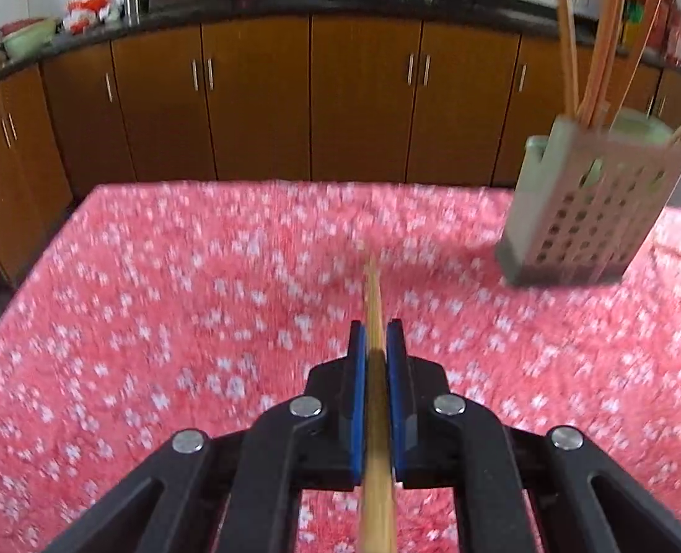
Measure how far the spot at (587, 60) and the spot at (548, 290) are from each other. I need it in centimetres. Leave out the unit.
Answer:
139.9
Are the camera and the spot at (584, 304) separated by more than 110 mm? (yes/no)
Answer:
yes
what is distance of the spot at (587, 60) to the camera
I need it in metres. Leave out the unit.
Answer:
1.078
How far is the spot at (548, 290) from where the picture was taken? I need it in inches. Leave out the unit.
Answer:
11.0
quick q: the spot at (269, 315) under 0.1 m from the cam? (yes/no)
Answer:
no
